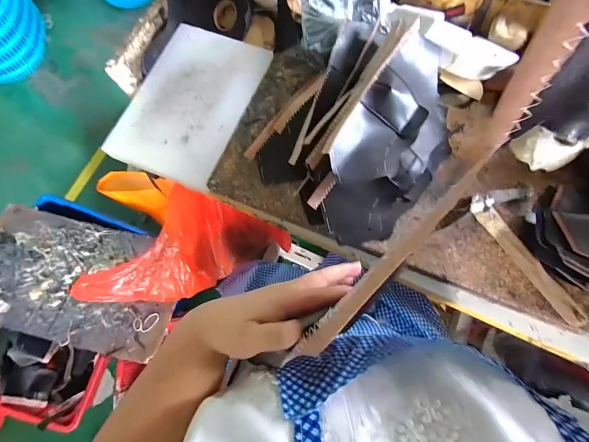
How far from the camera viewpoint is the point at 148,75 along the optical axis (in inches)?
20.91

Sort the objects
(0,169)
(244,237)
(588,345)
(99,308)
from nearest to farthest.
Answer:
(588,345), (99,308), (244,237), (0,169)

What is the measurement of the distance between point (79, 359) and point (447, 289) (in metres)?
1.16

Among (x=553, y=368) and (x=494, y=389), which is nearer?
(x=494, y=389)

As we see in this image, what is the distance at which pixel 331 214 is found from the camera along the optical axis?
42.3 centimetres

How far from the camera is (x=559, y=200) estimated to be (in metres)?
0.44

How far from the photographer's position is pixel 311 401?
222mm

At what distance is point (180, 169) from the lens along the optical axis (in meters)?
0.48

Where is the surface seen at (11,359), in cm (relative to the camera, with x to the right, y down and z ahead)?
(-94.5, 46.1, 94.6)

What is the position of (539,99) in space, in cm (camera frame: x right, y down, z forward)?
(10.1, -5.0, 11.8)

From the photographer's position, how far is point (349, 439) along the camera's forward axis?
193 millimetres

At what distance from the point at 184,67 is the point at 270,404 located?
1.846ft

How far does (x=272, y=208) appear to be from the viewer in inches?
17.92

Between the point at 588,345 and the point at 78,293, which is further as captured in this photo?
the point at 78,293

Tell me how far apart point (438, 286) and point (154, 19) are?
678 mm

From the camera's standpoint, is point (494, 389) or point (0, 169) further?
point (0, 169)

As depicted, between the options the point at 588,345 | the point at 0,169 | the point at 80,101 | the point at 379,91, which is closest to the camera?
the point at 379,91

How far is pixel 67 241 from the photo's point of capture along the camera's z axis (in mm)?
768

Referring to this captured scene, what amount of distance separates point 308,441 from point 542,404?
17.3cm

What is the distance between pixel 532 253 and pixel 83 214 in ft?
3.32

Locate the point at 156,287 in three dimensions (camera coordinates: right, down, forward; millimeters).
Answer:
(-296, 141, 610)

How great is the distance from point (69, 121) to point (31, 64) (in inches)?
20.09

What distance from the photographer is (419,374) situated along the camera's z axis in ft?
0.76
